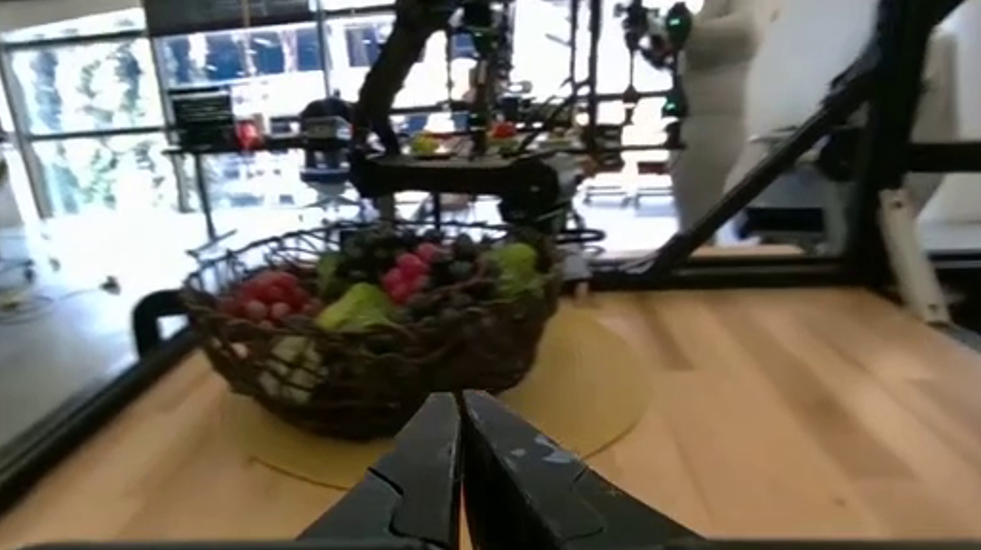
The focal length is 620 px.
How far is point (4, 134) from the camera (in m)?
4.299
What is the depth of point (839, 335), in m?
0.568
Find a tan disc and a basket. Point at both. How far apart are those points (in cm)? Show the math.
Tan disc: at (581, 392), depth ~ 50.2 cm
Basket: at (341, 381), depth ~ 40.5 cm
Offset in the image plane ~ 18.7 cm
Depth offset = 50.2 - 40.5 = 9.7 cm
Total distance = sqrt(offset in the image plane**2 + depth offset**2) = sqrt(18.7**2 + 9.7**2) = 21.1 cm
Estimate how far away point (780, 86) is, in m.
3.380
